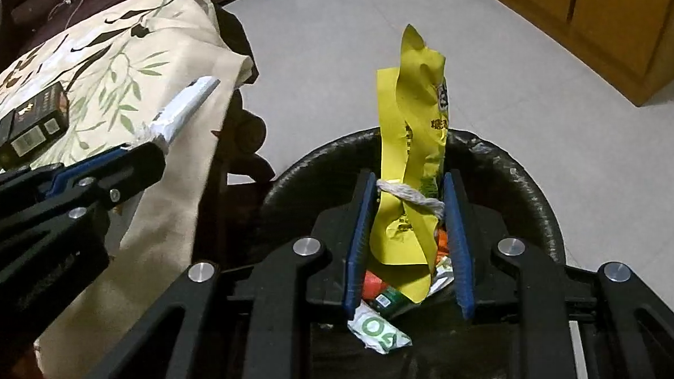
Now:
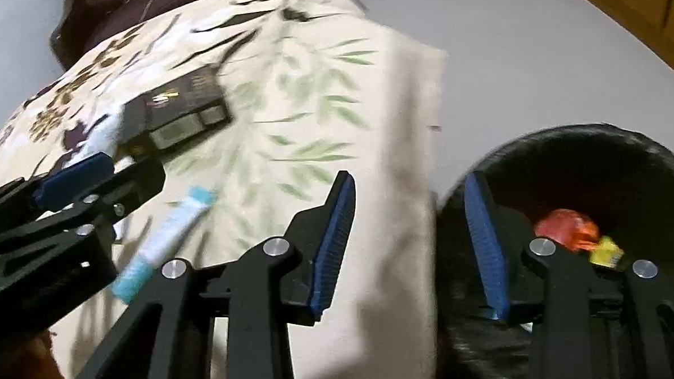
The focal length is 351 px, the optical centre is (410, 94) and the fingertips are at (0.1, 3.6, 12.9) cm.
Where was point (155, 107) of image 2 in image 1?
[17, 121]
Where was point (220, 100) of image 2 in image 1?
[55, 113]
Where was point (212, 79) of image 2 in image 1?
[57, 94]
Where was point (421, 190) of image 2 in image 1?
[188, 192]
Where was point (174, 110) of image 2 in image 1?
[27, 122]
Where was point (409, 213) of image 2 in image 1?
[169, 212]
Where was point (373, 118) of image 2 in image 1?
[140, 124]
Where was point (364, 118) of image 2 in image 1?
[134, 124]
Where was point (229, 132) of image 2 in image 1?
[61, 140]
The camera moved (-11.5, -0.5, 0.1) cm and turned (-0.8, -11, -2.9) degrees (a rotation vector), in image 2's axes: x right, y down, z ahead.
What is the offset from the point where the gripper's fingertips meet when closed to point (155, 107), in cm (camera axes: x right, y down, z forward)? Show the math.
Match in image 1: (17, 121)
Lens distortion: too large to triangulate
Depth ≈ 20.8 cm
Right of the camera ≈ -18.9 cm
Down from the camera ≈ 0.9 cm
Offset = (right, down, depth) − fingertips = (-18.9, 0.9, 20.8) − (0.1, 3.6, 12.9) = (-19.0, -2.7, 7.9) cm
Between the fingers? no
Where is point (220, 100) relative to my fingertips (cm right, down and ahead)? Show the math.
Match in image 1: (55, 113)
Lens distortion: too large to triangulate
Depth ≈ 21.7 cm
Right of the camera ≈ -13.2 cm
Down from the camera ≈ 0.4 cm
Offset = (right, down, depth) − fingertips = (-13.2, 0.4, 21.7) − (0.1, 3.6, 12.9) = (-13.3, -3.2, 8.8) cm
Between the fingers? no
